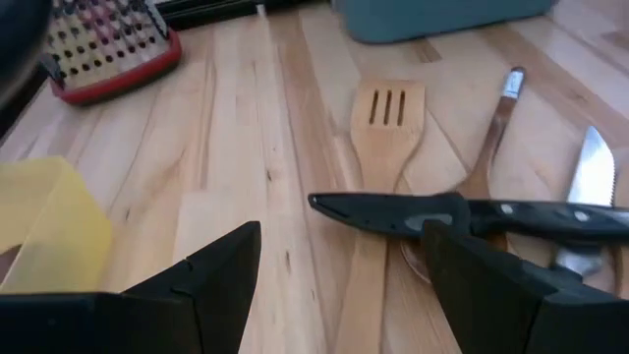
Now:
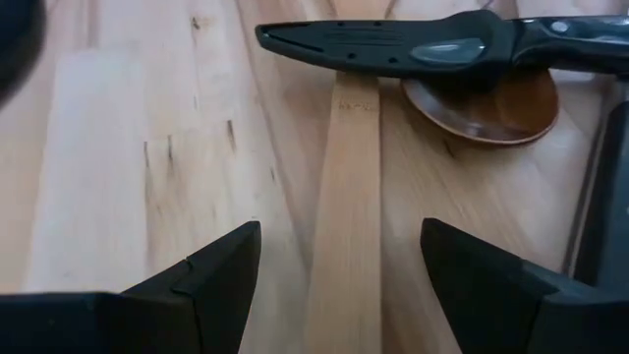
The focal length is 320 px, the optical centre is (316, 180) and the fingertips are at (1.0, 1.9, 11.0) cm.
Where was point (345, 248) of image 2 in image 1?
out of view
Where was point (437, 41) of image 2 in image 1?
[424, 216]
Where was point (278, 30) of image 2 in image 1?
[324, 198]
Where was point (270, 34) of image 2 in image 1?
[318, 201]
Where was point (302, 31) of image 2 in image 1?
[339, 201]
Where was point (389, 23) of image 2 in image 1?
[393, 197]
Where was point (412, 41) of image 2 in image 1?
[406, 213]
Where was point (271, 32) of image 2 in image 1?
[319, 200]
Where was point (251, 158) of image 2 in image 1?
[299, 282]
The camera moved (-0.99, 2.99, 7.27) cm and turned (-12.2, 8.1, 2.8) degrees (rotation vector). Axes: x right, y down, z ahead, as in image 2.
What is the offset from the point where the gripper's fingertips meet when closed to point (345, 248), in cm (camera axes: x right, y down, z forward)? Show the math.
Same point in image 1: out of view, so can't triangulate
Estimated depth ≈ 10.9 cm
Right of the camera = (x − centre x) × depth ÷ focal length = (345 − 316) × 10.9 ÷ 320 = 1.0 cm
Down from the camera = (y − centre y) × depth ÷ focal length = (248 − 180) × 10.9 ÷ 320 = 2.3 cm
Offset = (right, down, depth) − fingertips = (1.0, 2.3, 10.9) − (1.0, 1.9, 11.0) = (0.0, 0.4, -0.1) cm
Between the fingers? yes
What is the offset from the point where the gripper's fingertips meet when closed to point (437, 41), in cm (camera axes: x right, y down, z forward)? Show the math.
Same point in image 1: (424, 216)
Lens distortion: small
Without the rotation = (424, 216) rotated by (12.2, -8.1, -2.8) degrees = (375, 143)
Shift in y = 143 − 41 = 102 px
Pixels from centre = 143 − 180 = -37 px
Depth = (focal length × move down − pixels from centre × move ahead) ÷ shift = (320 × 2.99 − (-37) × 7.27) ÷ 102 = (956.8 − (-268.99)) ÷ 102 = 1225.79 ÷ 102 = 12.0 cm
Right of the camera = (x − centre x) × depth ÷ focal length = (437 − 316) × 12.0 ÷ 320 = 4.5 cm
Down from the camera = (y − centre y) × depth ÷ focal length = (41 − 180) × 12.0 ÷ 320 = -5.2 cm
Offset = (right, down, depth) − fingertips = (4.5, -5.2, 12.0) − (1.0, 1.9, 11.0) = (3.5, -7.1, 1.0) cm
Between the fingers? no
